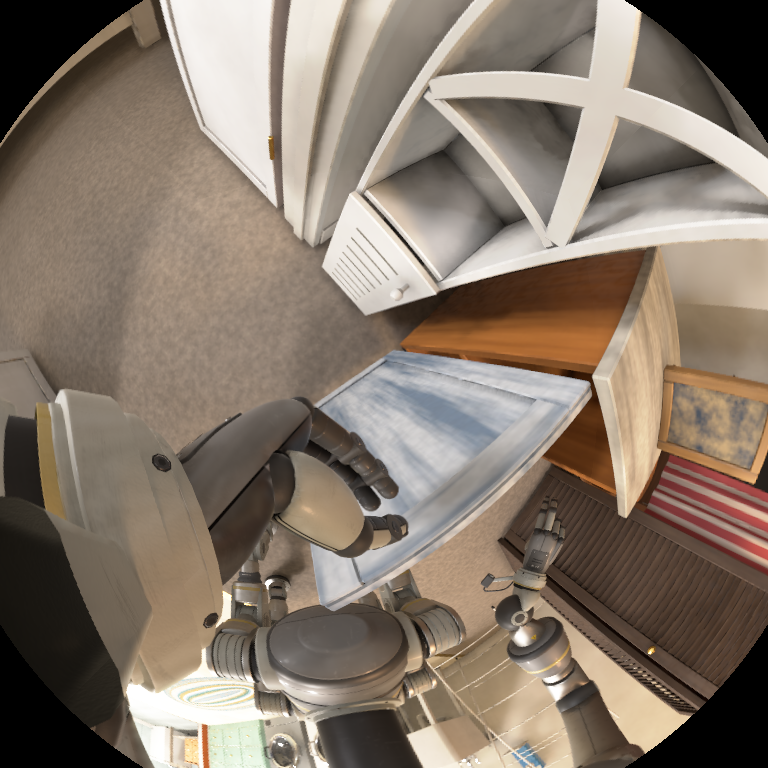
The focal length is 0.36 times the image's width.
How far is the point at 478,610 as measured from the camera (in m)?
1.20

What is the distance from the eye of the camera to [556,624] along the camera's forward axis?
284 mm

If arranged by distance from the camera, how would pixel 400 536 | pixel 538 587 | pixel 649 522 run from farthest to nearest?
pixel 649 522, pixel 538 587, pixel 400 536

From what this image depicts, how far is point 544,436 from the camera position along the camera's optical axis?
19.0cm

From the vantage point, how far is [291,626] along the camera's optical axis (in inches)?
12.11

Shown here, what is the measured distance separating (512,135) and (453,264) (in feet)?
0.65

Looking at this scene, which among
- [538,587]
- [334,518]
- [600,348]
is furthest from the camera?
[538,587]

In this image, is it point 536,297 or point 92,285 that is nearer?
point 536,297

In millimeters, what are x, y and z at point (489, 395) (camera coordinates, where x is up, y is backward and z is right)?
(-13, -296, 120)

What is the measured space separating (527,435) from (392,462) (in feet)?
0.48

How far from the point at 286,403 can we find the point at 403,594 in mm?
649

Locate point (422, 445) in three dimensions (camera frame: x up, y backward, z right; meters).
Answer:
(-0.066, -0.286, 0.041)

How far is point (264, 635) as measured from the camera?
0.965 ft

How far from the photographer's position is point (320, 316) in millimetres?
691

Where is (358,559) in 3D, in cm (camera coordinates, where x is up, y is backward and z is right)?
(-13.6, -18.1, -2.0)

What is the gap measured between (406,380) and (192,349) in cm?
56.4

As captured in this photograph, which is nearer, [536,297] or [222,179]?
[536,297]

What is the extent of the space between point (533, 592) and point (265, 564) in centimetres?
84.2

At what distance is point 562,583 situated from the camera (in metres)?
0.69

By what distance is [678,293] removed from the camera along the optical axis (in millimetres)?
249

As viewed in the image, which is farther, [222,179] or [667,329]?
[222,179]

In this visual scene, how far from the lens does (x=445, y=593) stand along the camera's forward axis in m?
1.05

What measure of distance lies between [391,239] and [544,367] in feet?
1.43
